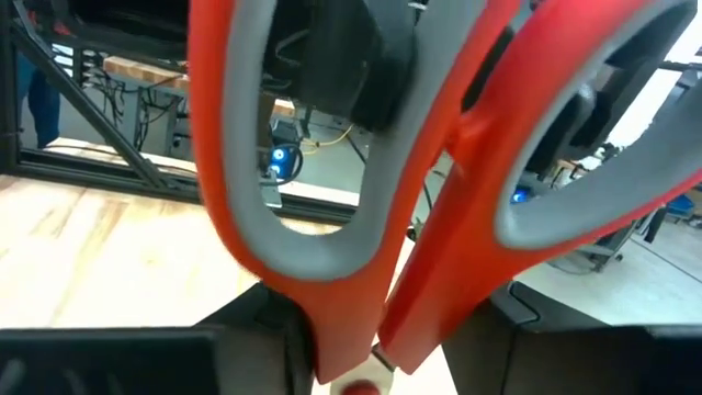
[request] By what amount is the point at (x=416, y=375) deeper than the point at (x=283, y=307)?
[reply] About 39.3 centimetres
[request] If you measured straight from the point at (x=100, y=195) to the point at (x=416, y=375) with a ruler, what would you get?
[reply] About 56.4 centimetres
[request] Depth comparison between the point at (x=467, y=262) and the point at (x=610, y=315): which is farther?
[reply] The point at (x=610, y=315)
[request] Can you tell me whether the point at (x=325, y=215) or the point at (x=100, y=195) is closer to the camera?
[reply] The point at (x=100, y=195)
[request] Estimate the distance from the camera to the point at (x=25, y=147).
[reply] About 59.7 centimetres
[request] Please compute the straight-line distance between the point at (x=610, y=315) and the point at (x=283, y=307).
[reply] About 342.3 centimetres
